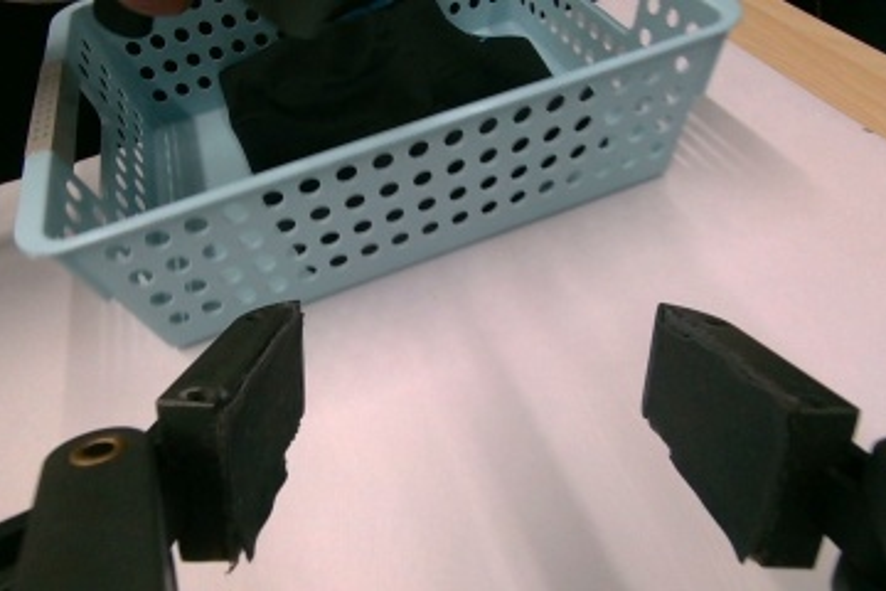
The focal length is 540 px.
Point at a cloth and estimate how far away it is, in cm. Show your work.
Position in the image: (380, 75)
Edges: (230, 114), (471, 34)
Apparent span = sqrt((471 - 230)**2 + (114 - 34)**2) = 254 px
Physical span ~ 15.8 cm
Distance = focal length * physical span / apparent span = 540 * 15.8 / 254 = 33.6 cm
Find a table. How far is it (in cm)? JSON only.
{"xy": [493, 407], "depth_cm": 21.9}
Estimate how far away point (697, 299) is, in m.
0.24
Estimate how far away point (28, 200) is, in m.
0.20
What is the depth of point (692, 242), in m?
0.26
